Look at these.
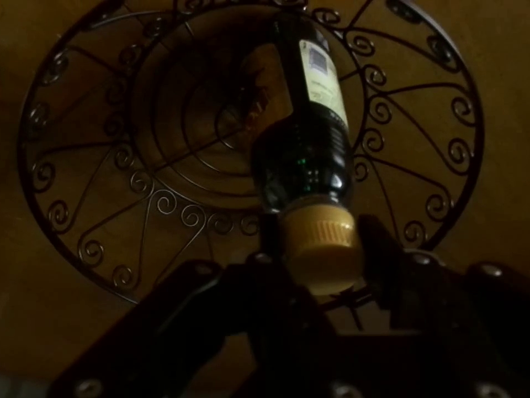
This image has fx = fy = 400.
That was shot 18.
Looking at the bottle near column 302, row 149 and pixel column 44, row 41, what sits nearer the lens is the bottle near column 302, row 149.
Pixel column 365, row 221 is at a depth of 167 millimetres.
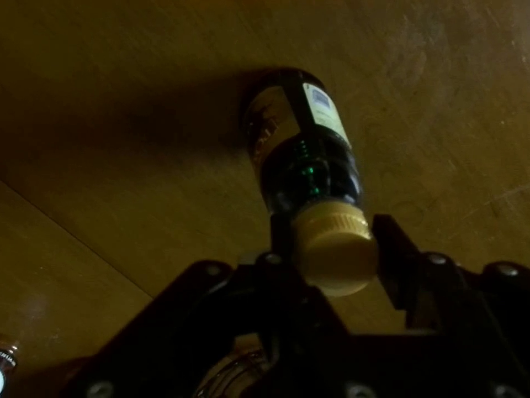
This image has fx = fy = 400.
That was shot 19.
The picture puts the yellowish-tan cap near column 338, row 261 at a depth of 156 millimetres.
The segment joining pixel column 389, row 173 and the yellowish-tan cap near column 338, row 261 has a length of 242 millimetres.
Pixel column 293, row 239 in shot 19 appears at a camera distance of 162 millimetres.
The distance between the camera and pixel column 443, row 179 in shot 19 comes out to 383 millimetres.
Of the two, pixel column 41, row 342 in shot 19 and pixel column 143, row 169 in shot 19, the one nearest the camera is pixel column 143, row 169 in shot 19.
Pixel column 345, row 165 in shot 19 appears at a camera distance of 193 millimetres.
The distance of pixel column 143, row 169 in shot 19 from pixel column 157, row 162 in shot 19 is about 15 millimetres.
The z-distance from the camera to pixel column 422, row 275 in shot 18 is 121 millimetres.
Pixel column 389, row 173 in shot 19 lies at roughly 376 millimetres from the camera.
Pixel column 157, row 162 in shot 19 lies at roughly 357 millimetres from the camera.
